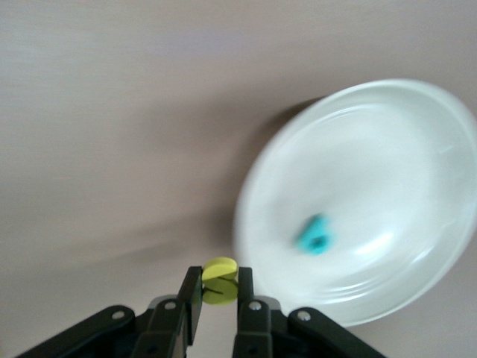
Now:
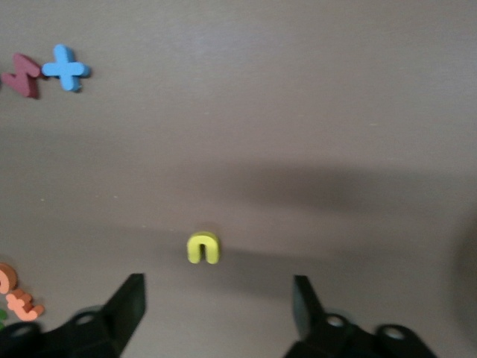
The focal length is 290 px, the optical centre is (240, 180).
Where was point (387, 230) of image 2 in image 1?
[141, 263]
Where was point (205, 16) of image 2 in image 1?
out of view
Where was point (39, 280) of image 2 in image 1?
out of view
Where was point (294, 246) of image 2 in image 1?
[63, 313]
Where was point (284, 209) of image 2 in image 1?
[29, 288]
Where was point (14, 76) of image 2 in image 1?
out of view
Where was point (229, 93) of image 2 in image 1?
out of view
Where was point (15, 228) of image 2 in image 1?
out of view
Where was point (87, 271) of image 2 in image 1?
out of view
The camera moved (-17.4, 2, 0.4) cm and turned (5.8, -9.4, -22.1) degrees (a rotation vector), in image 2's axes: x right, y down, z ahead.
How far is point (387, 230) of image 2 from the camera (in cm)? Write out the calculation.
In image 1: (141, 263)
Lens distortion: small
Without the rotation = (141, 263) rotated by (-5.8, 9.4, 22.1) degrees = (160, 256)
Disparity in x = 160 - 387 = -227 px
Pixels from centre = 160 - 240 = -80 px
Depth = (focal length * move right - pixels from centre * move ahead) / disparity = (290 * (-17.4) - (-80) * 0.4) / (-227) = (-5046 - (-32)) / (-227) = -5014 / (-227) = 22.1 cm
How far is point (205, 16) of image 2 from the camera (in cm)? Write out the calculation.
In image 1: out of view, so can't triangulate
Depth by eye ~ 19.4 cm
